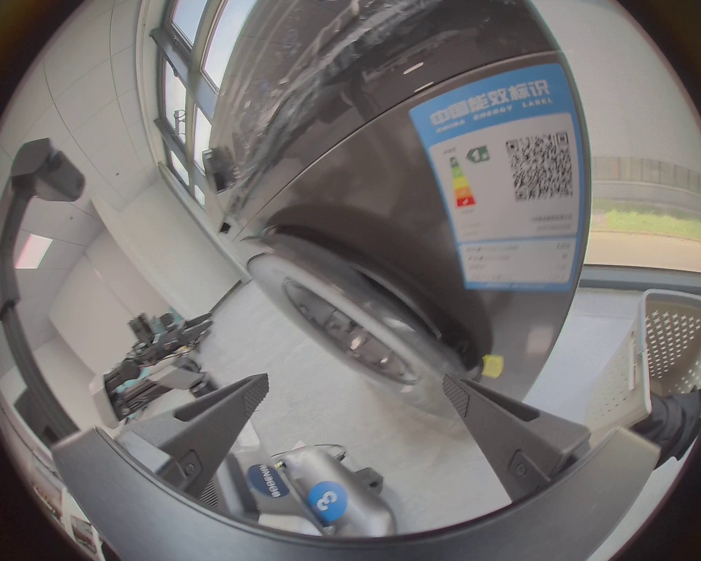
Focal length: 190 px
What is the depth value of the blue-and-white energy label at (510, 176), in inches?
2.3

what is distance of pixel (276, 350) to the camera
Answer in inches.
49.5

Depth of pixel (301, 381) from the viewer, in inches?
36.3

I'd like the distance from the camera to pixel (515, 234). Answer in inches.
2.9

What is the depth value of pixel (410, 131), in inches?
2.8

What's the z-distance of pixel (505, 286) from the camera, in inches?
3.8

